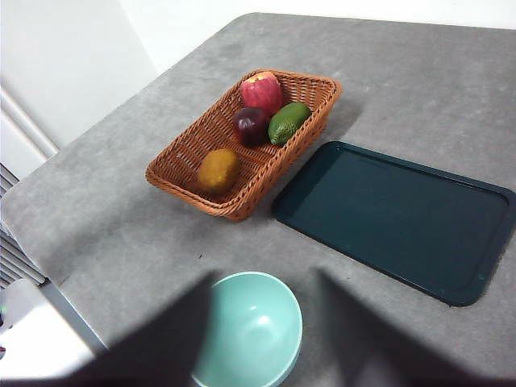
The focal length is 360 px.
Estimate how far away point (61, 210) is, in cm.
63.4
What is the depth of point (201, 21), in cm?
112.6
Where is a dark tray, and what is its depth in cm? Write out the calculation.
Position in the image: (430, 227)
Endpoints: (305, 164), (498, 256)
Apparent span = √((498 − 305)² + (256 − 164)²) = 214 px
True span ≈ 26.6 cm
Distance from the camera = focal length × true span ÷ apparent span = 360 × 26.6 ÷ 214 = 44.7 cm
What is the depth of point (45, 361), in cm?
44.1
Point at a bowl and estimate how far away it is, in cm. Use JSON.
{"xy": [251, 346], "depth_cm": 38.2}
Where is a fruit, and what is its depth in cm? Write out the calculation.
Position in the image: (293, 114)
Endpoints: (269, 139), (304, 104)
Apparent span = √((304 − 269)² + (139 − 104)²) = 49 px
True span ≈ 7.5 cm
Distance from the camera = focal length × true span ÷ apparent span = 360 × 7.5 ÷ 49 = 55.1 cm
